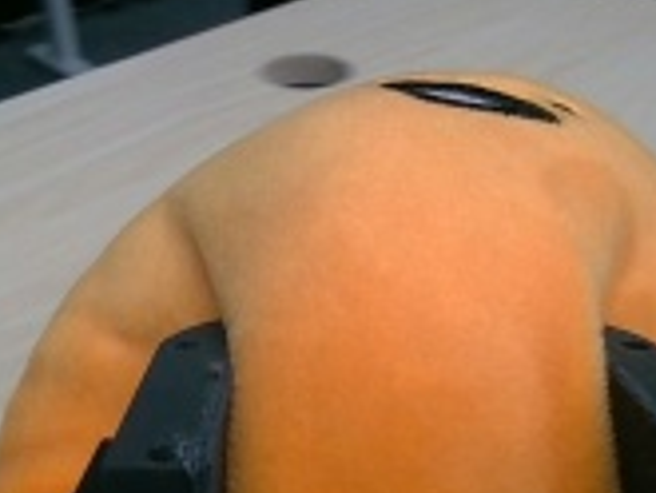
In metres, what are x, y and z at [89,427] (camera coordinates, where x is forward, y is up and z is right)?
(0.106, -0.023, -0.030)

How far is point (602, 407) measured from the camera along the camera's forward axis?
8.6 cm

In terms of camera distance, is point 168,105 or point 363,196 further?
point 168,105

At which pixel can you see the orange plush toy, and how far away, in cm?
[399,312], 8.6 cm

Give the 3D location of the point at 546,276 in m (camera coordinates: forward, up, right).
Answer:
(0.091, -0.003, 0.023)

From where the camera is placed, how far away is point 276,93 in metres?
0.469

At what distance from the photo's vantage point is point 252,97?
1.531 ft

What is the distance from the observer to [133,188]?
389 mm

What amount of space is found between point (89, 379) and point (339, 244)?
41mm

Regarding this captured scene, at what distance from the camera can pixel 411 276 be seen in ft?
0.288

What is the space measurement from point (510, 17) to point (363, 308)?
0.505 meters

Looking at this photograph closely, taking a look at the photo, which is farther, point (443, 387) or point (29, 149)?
point (29, 149)

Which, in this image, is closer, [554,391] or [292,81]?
[554,391]

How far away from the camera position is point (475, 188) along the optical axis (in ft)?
0.314

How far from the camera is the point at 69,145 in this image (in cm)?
42.5

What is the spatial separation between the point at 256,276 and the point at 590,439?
1.51 inches

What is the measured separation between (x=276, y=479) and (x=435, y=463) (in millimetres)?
15

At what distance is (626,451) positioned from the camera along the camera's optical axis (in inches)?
3.23
